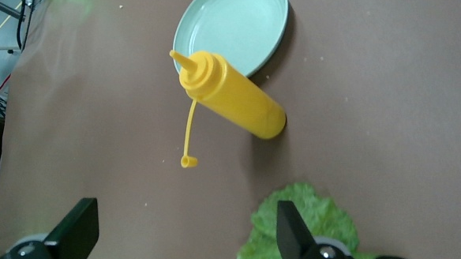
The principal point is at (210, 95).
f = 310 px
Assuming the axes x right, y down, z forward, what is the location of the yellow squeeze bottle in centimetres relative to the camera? [0.1, -1.2, 26.2]
